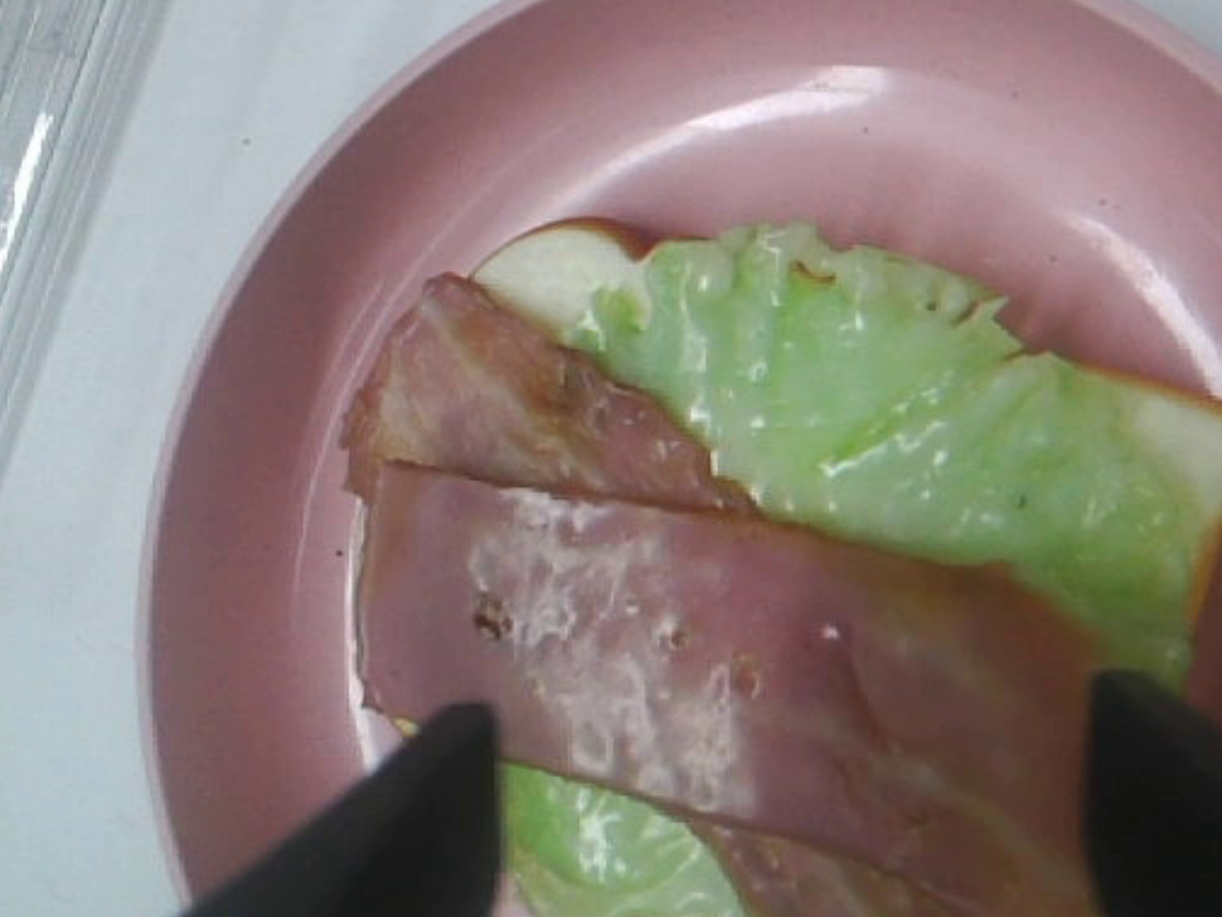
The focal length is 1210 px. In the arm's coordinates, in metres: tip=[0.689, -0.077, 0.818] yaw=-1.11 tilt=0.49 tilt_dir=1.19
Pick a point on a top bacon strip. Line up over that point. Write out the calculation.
Top bacon strip: at (726, 678)
Going straight down, the gripper lands at: (883, 686)
Gap right in the picture ≈ -0.024 m
Gap up in the picture ≈ -0.001 m
Picture right, in the arm's axes = (cos(yaw), sin(yaw)) = (cos(-1.11), sin(-1.11)) = (0.445, -0.896)
Picture up, in the arm's axes = (-sin(yaw), cos(yaw)) = (0.896, 0.445)
Move = gap right × picture right + gap up × picture up = -0.024 × (0.445, -0.896) + (-0.001) × (0.896, 0.445) = (-0.012, 0.021) m
New position = tip + move = (0.689, -0.077) + (-0.012, 0.021) = (0.677, -0.056) m
Length of the move = √((-0.012)² + 0.021²) = 0.024 m
Lined up before moving (within 0.02 m)? 0.024 ≥ 0.02, so no
